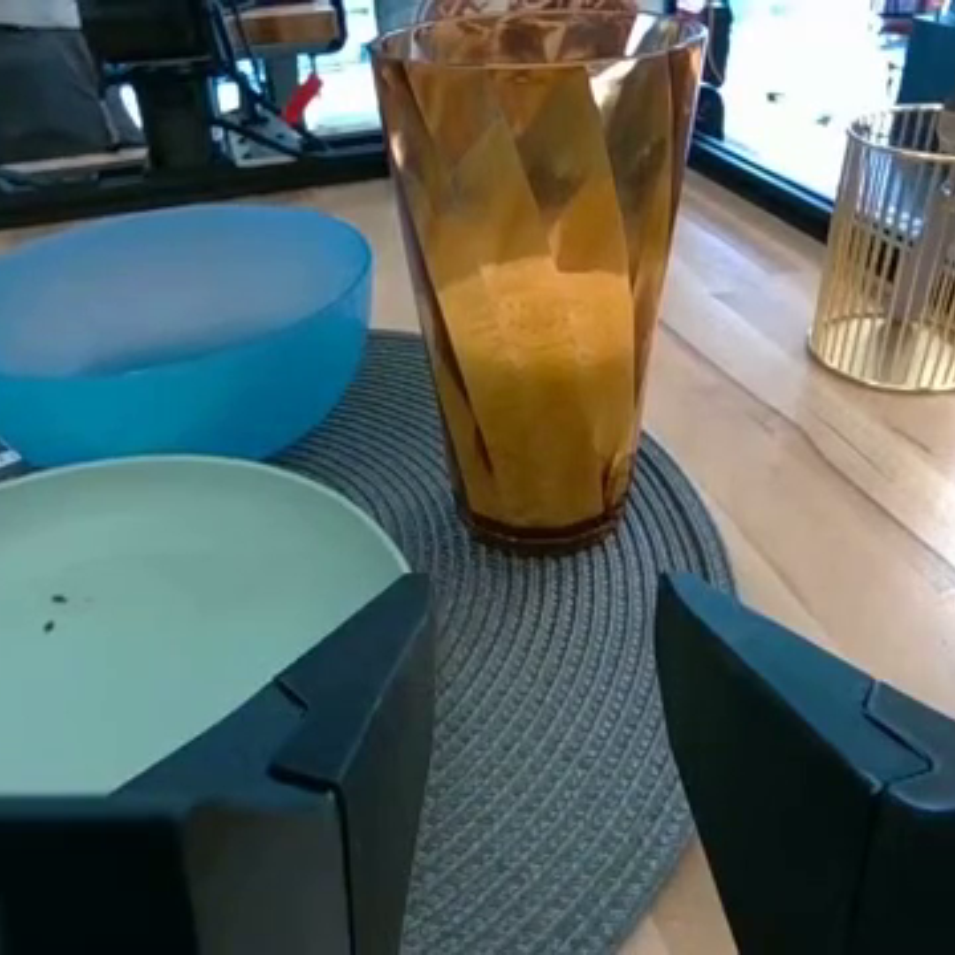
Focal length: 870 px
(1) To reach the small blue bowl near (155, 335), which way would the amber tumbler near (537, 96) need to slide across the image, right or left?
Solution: Left.
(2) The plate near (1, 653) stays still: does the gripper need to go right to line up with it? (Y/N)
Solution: N.
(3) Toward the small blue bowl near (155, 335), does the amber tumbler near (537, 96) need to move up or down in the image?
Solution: Down.
